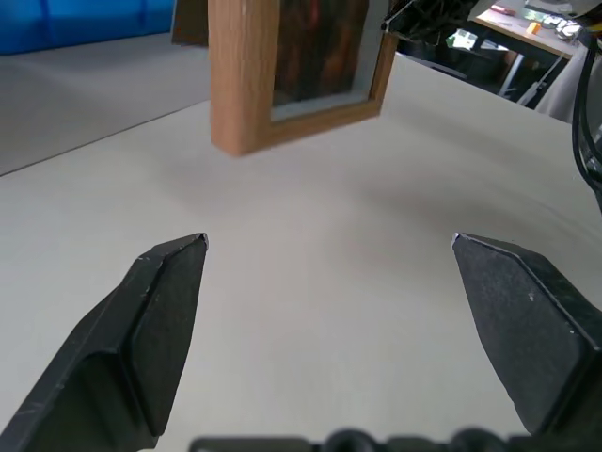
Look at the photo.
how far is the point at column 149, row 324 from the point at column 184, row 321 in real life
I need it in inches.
0.8 inches
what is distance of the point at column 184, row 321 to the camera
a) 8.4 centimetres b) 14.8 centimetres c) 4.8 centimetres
a)
